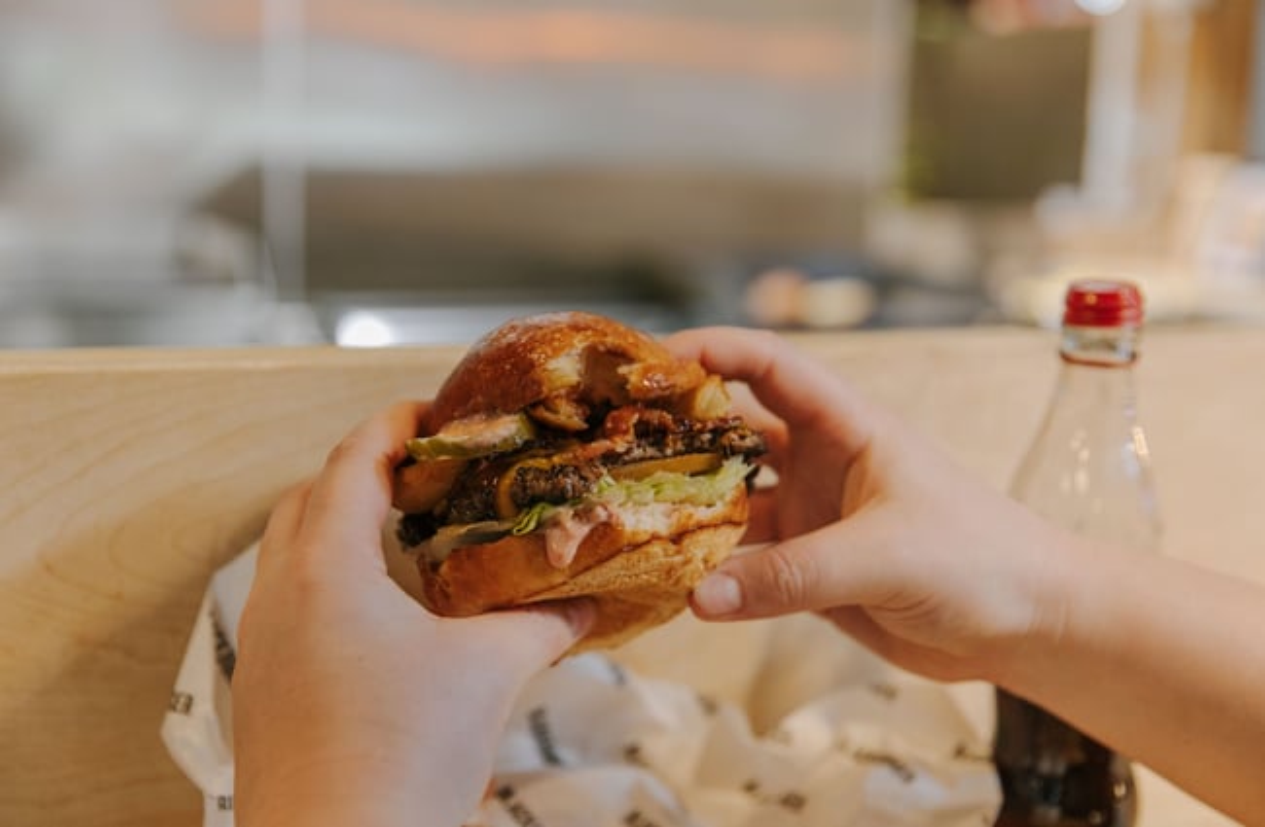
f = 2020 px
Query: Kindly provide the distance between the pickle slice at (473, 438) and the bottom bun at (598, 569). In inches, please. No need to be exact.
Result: The distance is about 2 in.
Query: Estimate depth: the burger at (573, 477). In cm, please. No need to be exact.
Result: I'd estimate 61 cm.
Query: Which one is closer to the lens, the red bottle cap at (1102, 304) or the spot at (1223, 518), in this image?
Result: The nearer one is the red bottle cap at (1102, 304).
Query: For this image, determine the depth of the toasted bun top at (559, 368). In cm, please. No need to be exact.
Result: 63 cm or so.
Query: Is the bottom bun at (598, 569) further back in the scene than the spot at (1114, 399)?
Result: no
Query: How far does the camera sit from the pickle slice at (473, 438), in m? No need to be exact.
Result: Depth: 0.62 m.
